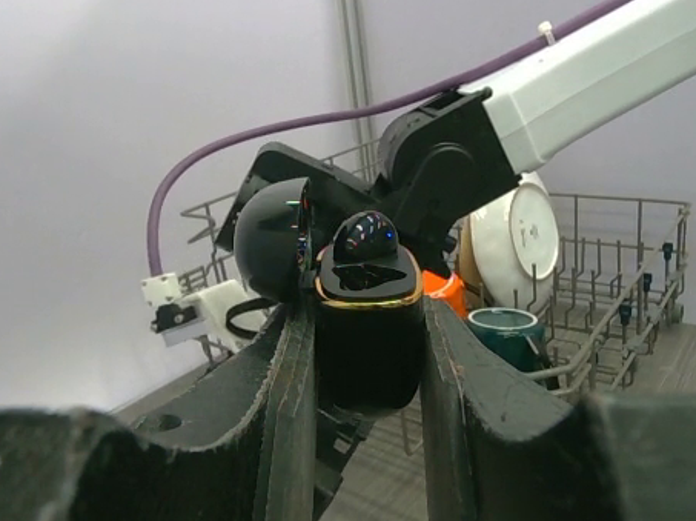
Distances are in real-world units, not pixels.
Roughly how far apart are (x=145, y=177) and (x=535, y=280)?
0.521m

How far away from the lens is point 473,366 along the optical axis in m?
0.096

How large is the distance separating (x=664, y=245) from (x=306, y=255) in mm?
714

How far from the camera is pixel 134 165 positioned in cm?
78.9

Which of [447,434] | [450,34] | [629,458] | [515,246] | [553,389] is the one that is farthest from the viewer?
[450,34]

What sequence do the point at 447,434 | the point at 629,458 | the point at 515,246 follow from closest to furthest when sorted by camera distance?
the point at 629,458, the point at 447,434, the point at 515,246

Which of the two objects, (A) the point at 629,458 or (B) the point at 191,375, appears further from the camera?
(B) the point at 191,375

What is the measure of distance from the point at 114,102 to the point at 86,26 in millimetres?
91

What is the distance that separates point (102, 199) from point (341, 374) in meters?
0.723

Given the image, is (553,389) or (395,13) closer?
(553,389)

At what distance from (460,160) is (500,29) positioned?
64.3 cm

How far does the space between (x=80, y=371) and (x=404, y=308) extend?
2.494ft

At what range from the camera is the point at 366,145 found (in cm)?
106.1

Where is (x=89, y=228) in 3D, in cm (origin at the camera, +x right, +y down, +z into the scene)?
(-31.7, -4.0, 75.9)

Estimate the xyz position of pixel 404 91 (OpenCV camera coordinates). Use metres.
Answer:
(0.097, -0.286, 1.006)

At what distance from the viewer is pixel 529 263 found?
2.437ft

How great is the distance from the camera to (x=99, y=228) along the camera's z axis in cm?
76.9

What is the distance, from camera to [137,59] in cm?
76.9

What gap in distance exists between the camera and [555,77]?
0.317 meters

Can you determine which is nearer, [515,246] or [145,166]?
[515,246]

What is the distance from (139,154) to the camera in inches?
31.12

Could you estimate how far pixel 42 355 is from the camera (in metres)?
0.741

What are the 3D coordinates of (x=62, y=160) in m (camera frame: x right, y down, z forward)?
(-0.336, -0.118, 0.723)
